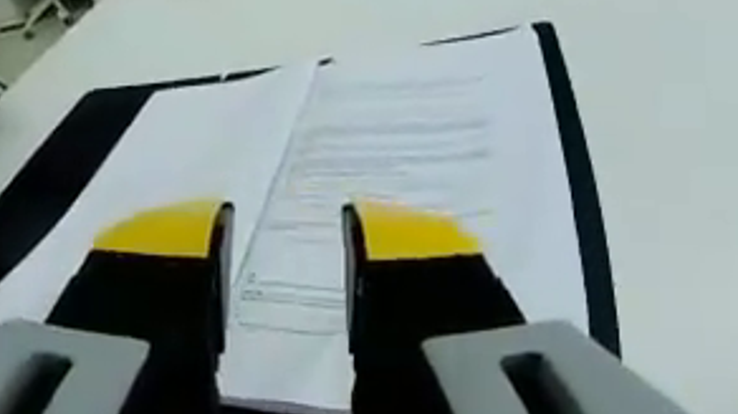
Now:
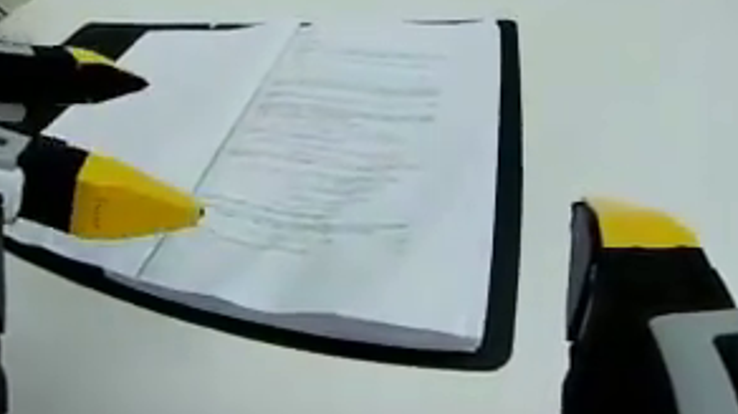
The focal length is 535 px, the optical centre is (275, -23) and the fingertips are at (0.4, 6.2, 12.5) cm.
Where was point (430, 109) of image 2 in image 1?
[482, 142]
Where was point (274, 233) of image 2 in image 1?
[334, 315]
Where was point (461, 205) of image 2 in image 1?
[539, 250]
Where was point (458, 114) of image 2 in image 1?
[513, 142]
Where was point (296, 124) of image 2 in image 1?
[338, 183]
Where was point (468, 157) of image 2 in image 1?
[535, 191]
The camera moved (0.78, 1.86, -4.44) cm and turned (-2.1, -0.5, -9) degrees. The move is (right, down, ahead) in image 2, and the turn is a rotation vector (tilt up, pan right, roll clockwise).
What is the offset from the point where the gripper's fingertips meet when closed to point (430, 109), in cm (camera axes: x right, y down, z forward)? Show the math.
In image 1: (482, 142)
Lens distortion: too large to triangulate
Depth ≈ 34.8 cm
Right of the camera ≈ 10.6 cm
Down from the camera ≈ 9.1 cm
From the fingertips = (right, down, depth) - fingertips = (10.6, 9.1, 34.8) - (0.4, 6.2, 12.5) = (10.2, 2.9, 22.3) cm
Between the fingers? no
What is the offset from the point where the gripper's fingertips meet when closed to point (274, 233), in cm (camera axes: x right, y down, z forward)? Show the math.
In image 1: (334, 315)
Lens distortion: too large to triangulate
Depth ≈ 27.4 cm
Right of the camera ≈ -0.1 cm
Down from the camera ≈ 14.3 cm
From the fingertips = (right, down, depth) - fingertips = (-0.1, 14.3, 27.4) - (0.4, 6.2, 12.5) = (-0.5, 8.1, 14.9) cm
Between the fingers? no
